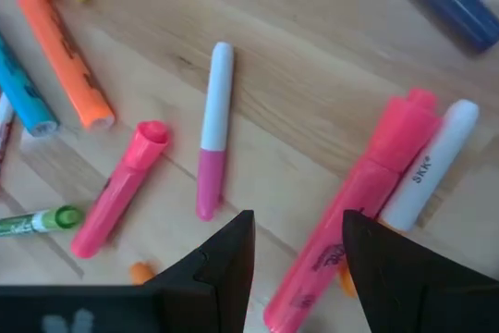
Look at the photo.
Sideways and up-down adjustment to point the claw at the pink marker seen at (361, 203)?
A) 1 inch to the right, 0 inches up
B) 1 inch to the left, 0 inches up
A)
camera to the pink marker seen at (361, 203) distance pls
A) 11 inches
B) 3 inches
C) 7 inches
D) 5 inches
D)
